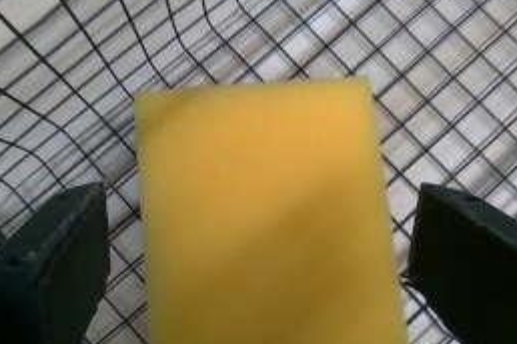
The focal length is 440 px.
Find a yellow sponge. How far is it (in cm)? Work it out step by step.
Pixel: (279, 343)
Opposite edges: (147, 262), (391, 247)
Size in pixels = sqrt((391 - 147)**2 + (262 - 247)**2) = 244 px
Real size ~ 6.5 cm
Distance = focal length * real size / size in pixels = 440 * 6.5 / 244 = 11.7 cm
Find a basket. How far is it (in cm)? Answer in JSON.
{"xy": [489, 29], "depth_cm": 15.9}
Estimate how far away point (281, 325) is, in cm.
11.1
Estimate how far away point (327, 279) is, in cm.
11.3
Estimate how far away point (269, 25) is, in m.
0.16
